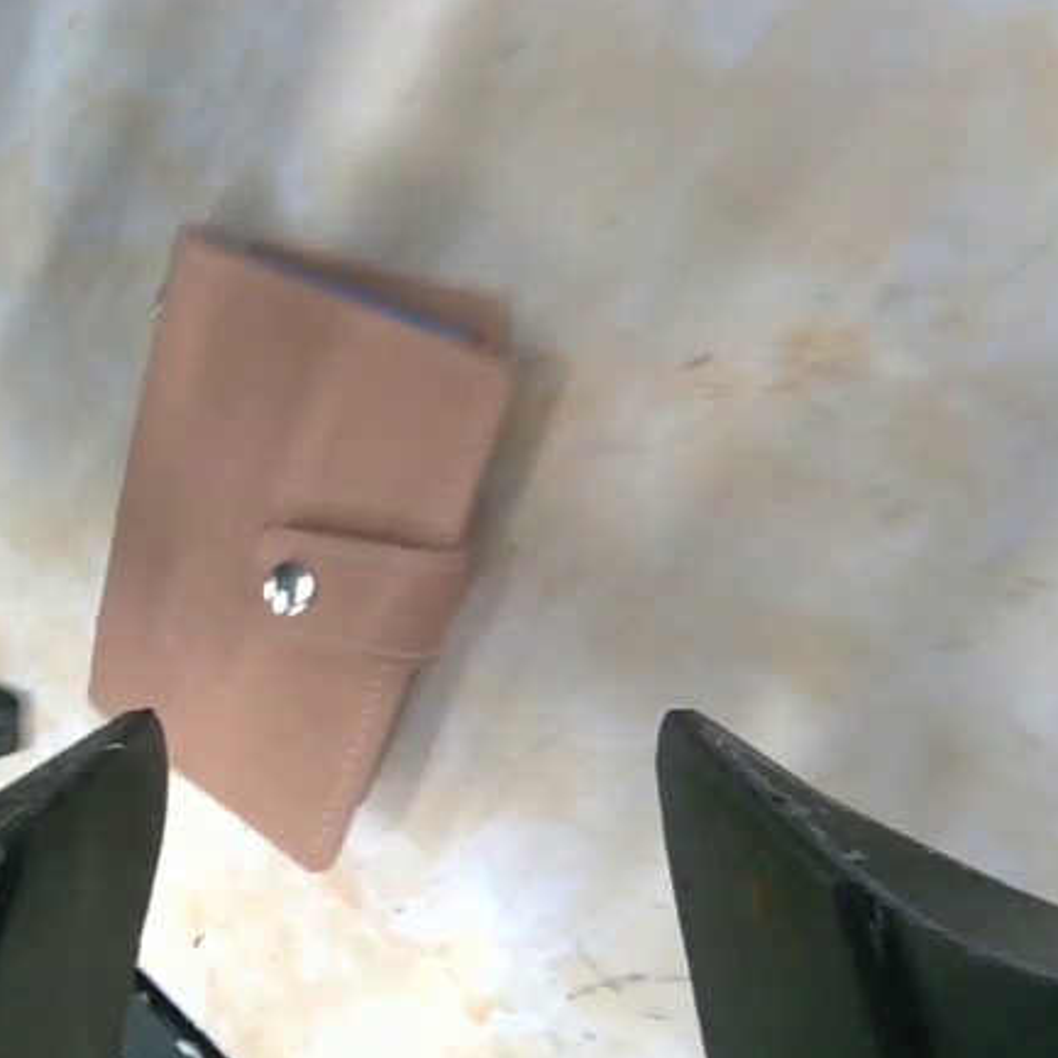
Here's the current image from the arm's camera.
Looking through the camera, the card holder at x=328, y=375 is about 0.19 metres away.
The object referred to as the card holder at x=328, y=375 is roughly 0.11 metres long.
